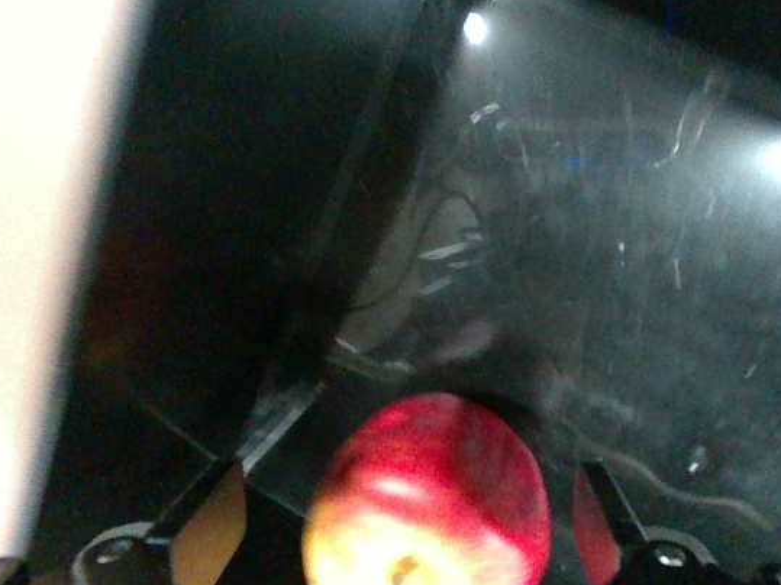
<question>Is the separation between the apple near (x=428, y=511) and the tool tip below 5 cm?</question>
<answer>yep</answer>
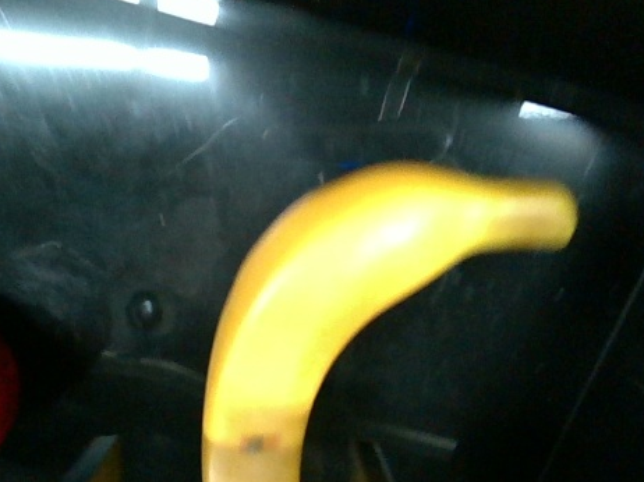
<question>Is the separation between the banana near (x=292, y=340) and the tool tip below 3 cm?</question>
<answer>nope</answer>
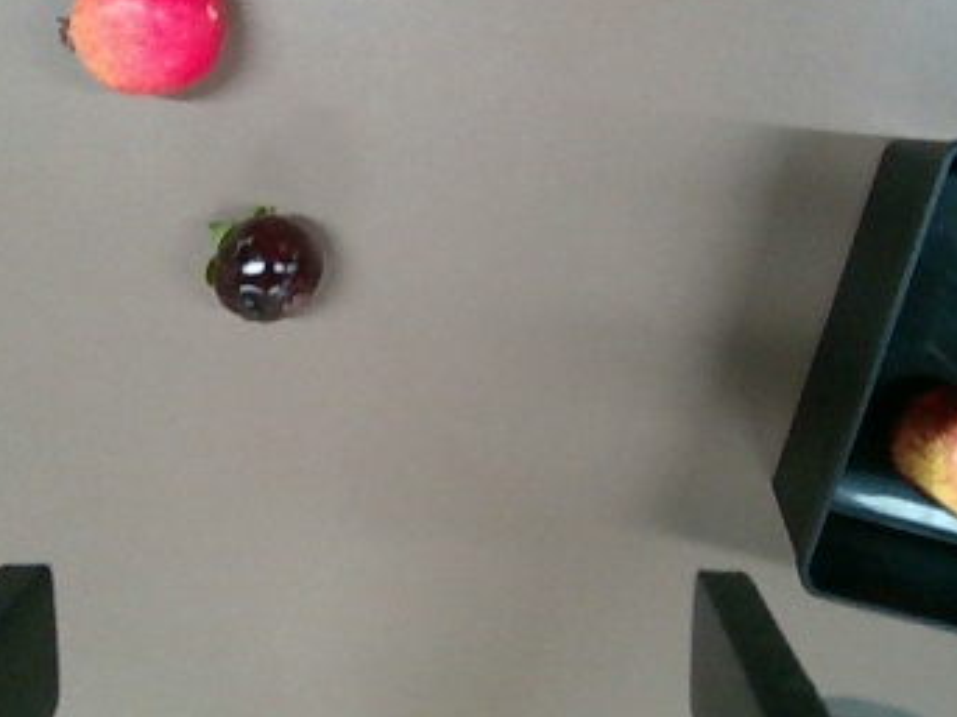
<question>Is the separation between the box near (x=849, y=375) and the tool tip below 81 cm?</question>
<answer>yep</answer>
